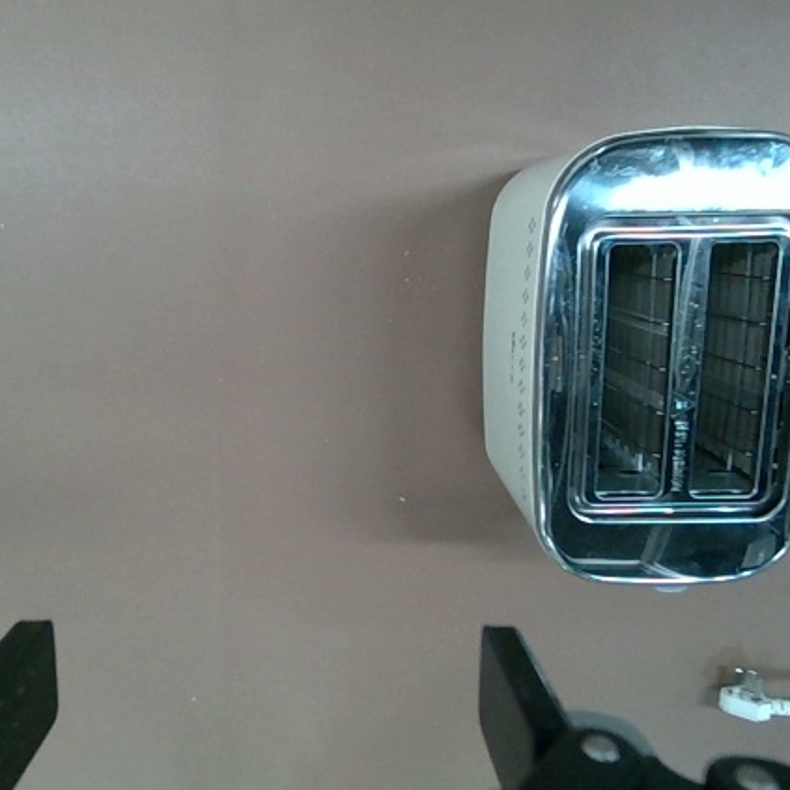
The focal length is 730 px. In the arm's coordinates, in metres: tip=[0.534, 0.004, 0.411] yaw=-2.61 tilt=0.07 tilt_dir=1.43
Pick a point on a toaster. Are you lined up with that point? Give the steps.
Toaster: pixel (660, 292)
Spot straight below the gripper: (327, 363)
Gap right in the picture ≈ 0.187 m
Gap up in the picture ≈ 0.064 m
Picture right, in the arm's axes = (cos(yaw), sin(yaw)) = (cos(-2.61), sin(-2.61)) = (-0.862, -0.507)
Picture up, in the arm's axes = (-sin(yaw), cos(yaw)) = (0.507, -0.862)
Move = gap right × picture right + gap up × picture up = 0.187 × (-0.862, -0.507) + 0.064 × (0.507, -0.862) = (-0.129, -0.150) m
New position = tip + move = (0.534, 0.004) + (-0.129, -0.150) = (0.405, -0.146) m
Length of the move = √((-0.129)² + (-0.150)²) = 0.198 m
Lined up (within 0.02 m)? 0.198 ≥ 0.02, so no
